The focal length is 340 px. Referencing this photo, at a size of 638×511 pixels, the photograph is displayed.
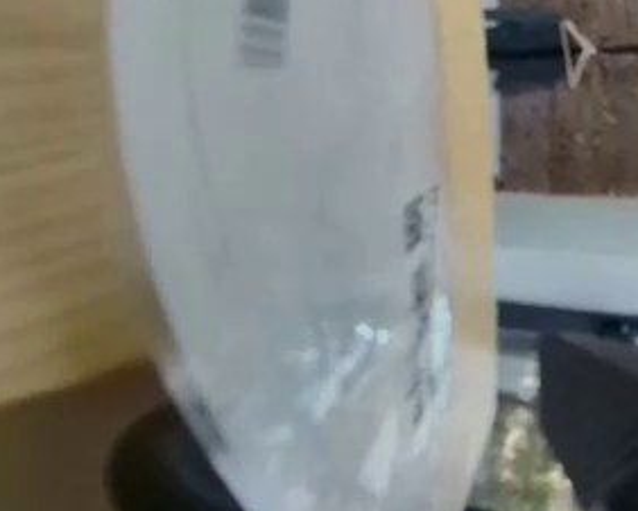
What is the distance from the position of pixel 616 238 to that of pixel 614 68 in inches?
50.81

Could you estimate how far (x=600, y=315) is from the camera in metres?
1.080

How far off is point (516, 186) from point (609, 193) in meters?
0.671

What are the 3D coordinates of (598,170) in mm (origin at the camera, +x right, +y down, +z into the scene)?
(1830, -495, 1692)

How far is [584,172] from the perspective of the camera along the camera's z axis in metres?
1.757

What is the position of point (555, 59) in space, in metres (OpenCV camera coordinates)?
(1.377, -1.154, 1.459)

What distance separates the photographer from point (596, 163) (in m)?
1.687

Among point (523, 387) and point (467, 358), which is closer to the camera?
point (467, 358)

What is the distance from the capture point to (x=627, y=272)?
953 mm

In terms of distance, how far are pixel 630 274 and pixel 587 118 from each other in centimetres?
132.6

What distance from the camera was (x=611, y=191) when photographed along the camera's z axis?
1.680 meters

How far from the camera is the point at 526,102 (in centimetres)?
184.0

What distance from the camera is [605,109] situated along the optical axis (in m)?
1.515

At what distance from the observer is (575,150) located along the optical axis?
1.743 metres

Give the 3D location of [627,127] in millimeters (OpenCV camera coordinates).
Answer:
(1945, -748, 1462)

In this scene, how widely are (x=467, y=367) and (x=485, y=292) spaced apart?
92 millimetres

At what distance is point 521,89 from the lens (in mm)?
1823

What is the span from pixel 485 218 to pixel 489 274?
0.252 ft

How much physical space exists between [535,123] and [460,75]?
7.316 feet
